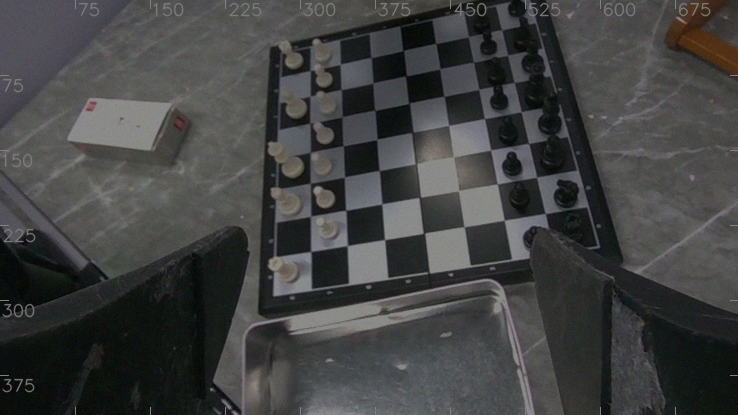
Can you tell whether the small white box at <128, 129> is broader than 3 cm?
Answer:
yes
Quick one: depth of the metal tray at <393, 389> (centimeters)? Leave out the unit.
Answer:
36.3
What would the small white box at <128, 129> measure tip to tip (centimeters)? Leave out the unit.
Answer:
11.8
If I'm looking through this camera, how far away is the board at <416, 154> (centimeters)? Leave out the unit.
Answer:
42.8
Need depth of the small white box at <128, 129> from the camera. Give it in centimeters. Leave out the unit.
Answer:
48.9
